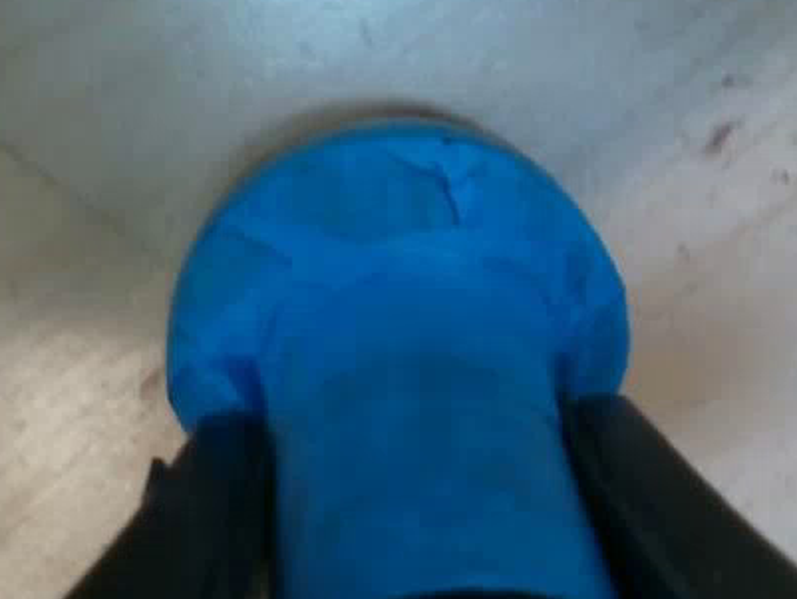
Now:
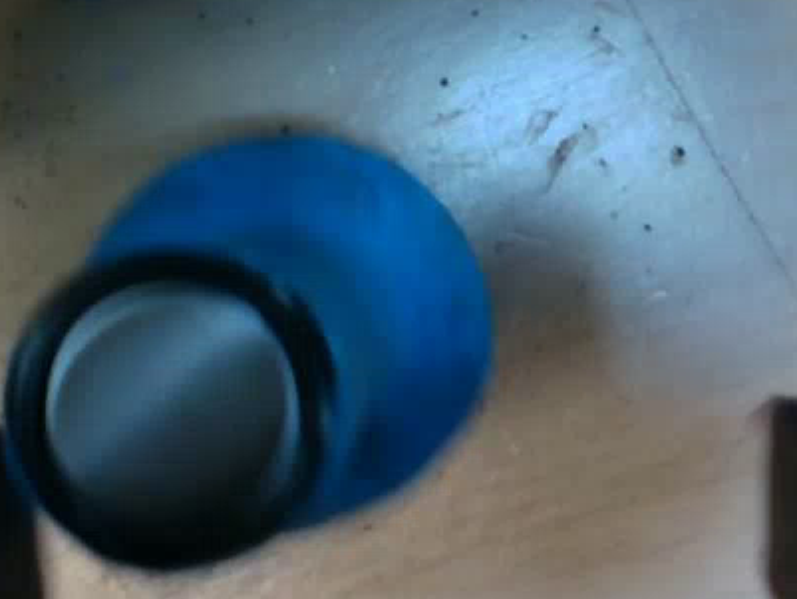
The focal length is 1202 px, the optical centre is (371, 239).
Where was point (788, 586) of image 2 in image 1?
on the gripper
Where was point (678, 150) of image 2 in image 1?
out of view
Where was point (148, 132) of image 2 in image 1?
out of view
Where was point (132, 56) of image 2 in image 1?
out of view
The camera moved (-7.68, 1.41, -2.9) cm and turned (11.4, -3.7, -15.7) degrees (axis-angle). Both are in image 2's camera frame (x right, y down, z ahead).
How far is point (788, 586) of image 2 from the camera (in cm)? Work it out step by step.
In image 1: it moves with the camera, so can't triangulate
Depth: about 11.0 cm
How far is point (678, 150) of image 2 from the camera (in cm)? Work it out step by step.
In image 1: out of view, so can't triangulate
Depth: about 15.8 cm
